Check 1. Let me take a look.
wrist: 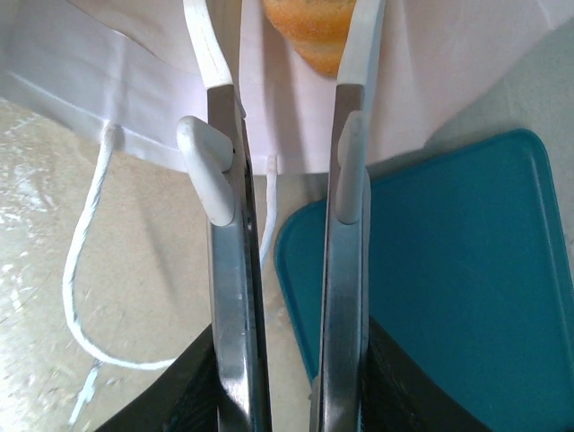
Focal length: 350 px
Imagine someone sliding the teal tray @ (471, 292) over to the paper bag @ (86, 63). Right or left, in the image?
left
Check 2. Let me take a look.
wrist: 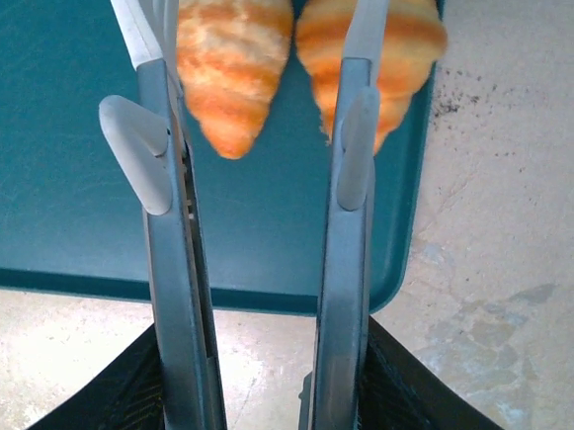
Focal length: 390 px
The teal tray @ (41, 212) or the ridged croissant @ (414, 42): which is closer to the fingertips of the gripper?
ridged croissant
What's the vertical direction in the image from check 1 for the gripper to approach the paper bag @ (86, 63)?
up
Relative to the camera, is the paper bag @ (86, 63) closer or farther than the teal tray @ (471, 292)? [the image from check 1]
closer
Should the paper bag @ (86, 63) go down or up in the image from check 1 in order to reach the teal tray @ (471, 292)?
down
